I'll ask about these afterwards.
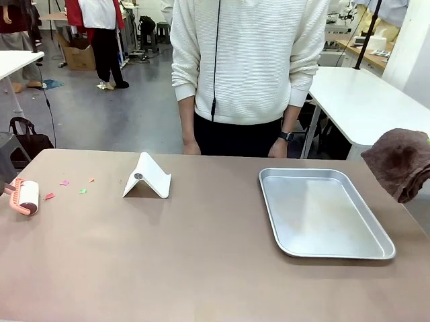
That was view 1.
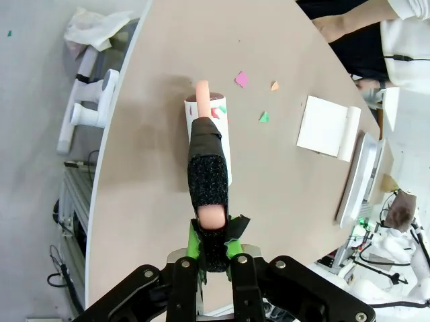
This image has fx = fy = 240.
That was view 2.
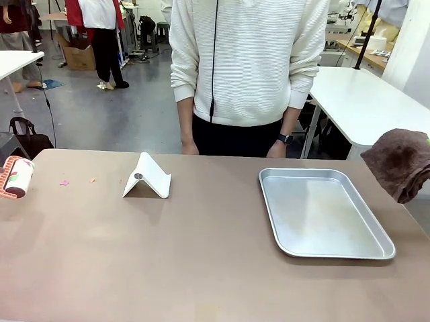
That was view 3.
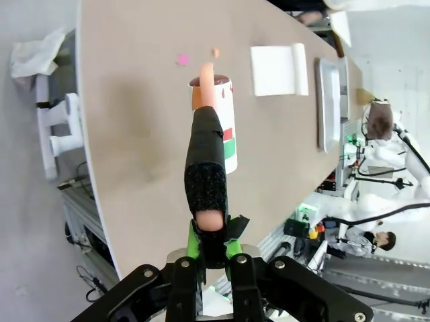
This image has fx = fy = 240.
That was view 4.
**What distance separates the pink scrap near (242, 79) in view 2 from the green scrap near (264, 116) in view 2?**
0.076 metres.

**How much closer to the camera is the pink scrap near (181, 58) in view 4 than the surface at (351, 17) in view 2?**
0.181 metres.

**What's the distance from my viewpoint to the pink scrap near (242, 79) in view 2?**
0.308 metres.

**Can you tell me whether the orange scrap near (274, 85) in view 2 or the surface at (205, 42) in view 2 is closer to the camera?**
The surface at (205, 42) in view 2.

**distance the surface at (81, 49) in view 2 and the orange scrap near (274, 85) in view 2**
0.867 metres.

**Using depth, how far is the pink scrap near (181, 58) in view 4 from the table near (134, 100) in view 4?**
0.102 metres.

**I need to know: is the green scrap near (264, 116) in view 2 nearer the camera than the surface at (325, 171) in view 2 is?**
Yes.

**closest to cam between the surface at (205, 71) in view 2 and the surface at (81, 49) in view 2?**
The surface at (205, 71) in view 2.

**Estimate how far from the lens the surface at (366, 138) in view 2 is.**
0.803 metres.

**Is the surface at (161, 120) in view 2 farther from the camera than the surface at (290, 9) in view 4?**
No.

